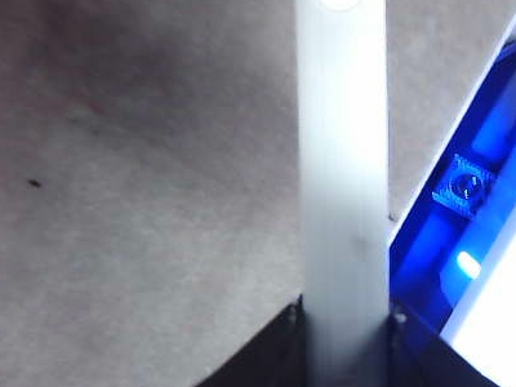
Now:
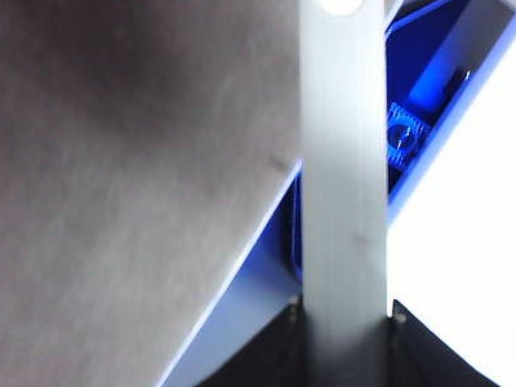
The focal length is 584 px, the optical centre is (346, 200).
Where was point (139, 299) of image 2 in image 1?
hidden
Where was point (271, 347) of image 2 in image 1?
on the gripper
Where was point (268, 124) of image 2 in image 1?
hidden
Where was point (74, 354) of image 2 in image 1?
out of view
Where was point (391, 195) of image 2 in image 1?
[494, 234]
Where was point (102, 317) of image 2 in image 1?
hidden
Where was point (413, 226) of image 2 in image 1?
out of view
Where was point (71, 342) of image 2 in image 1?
out of view
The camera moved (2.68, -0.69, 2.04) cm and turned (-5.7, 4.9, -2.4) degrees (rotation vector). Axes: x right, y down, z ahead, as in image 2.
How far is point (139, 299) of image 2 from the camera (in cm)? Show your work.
In image 1: hidden, so can't triangulate
Depth ~ 25.1 cm
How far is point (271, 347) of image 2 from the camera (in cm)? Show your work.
In image 1: it moves with the camera, so can't triangulate
Depth ~ 10.6 cm
